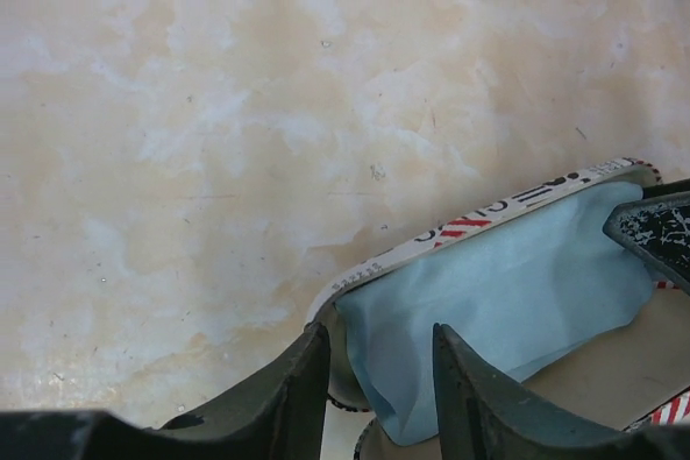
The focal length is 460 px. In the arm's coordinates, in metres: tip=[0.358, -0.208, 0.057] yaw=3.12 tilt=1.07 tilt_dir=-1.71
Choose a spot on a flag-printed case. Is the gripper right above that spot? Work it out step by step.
Flag-printed case: at (513, 206)
Spot straight below the gripper: (375, 338)
Gap right in the picture ≈ 0.053 m
Gap up in the picture ≈ 0.051 m
Picture right, in the arm's axes = (cos(yaw), sin(yaw)) = (cos(3.12), sin(3.12)) = (-1.000, 0.022)
Picture up, in the arm's axes = (-sin(yaw), cos(yaw)) = (-0.022, -1.000)
Move = gap right * picture right + gap up * picture up = 0.053 * (-1.000, 0.022) + 0.051 * (-0.022, -1.000) = (-0.054, -0.050) m
Goal = tip + move = (0.358, -0.208) + (-0.054, -0.050) = (0.304, -0.258) m
Length of the move = sqrt((-0.054)^2 + (-0.050)^2) = 0.074 m
Lined up (within 0.02 m)? 0.074 >= 0.02, so no
